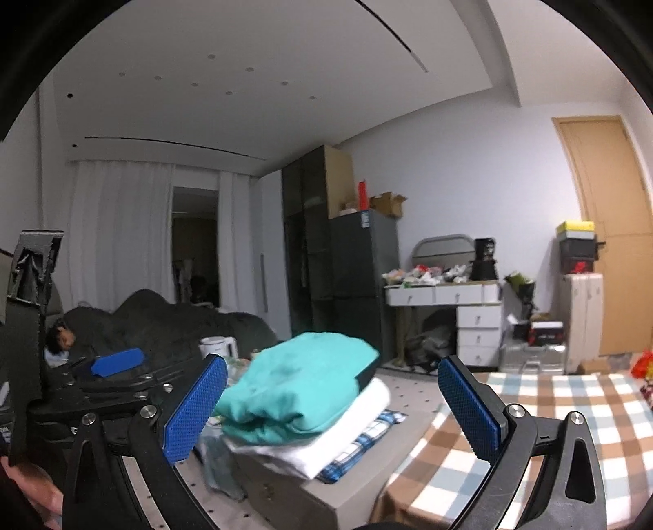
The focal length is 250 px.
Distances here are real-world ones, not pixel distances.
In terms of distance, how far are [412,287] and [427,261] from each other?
44.9 cm

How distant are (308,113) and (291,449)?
2.471 m

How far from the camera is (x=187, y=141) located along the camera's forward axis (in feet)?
6.276

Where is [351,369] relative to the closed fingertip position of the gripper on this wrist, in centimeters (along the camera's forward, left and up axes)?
(26.8, -3.0, -10.5)

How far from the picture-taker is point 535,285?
1.445 metres

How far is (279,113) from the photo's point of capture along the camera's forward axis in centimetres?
188.4

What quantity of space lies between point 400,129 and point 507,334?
7.034 feet

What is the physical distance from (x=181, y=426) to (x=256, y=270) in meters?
3.057

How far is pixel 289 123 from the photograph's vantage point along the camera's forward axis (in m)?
2.071

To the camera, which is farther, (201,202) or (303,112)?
(201,202)

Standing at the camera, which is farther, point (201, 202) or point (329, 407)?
point (201, 202)

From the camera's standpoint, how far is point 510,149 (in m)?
1.546

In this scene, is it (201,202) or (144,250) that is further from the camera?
(201,202)

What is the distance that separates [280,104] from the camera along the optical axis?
175.7cm

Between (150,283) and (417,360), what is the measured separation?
2623 millimetres

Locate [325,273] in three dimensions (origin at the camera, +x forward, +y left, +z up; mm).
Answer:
(2405, 58, 91)

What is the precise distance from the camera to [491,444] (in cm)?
6.1

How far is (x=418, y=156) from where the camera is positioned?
6.922 ft

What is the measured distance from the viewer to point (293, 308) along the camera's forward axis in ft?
9.013

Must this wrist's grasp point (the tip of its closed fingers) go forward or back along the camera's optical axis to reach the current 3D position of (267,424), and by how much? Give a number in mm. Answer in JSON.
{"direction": "forward", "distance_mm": 175}

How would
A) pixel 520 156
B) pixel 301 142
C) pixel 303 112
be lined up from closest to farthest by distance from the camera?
1. pixel 520 156
2. pixel 303 112
3. pixel 301 142

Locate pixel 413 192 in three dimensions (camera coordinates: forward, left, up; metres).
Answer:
(2.192, -0.766, 0.853)

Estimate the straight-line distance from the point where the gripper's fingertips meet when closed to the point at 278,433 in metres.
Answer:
0.248

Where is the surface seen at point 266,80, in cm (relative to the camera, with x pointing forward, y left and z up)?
(143.2, 50.4, 155.7)

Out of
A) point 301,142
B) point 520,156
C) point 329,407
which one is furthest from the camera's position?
point 301,142

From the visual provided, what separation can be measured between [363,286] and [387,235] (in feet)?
1.719

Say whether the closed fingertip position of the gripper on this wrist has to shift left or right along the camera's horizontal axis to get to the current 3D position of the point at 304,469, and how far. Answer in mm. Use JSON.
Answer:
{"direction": "left", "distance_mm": 38}
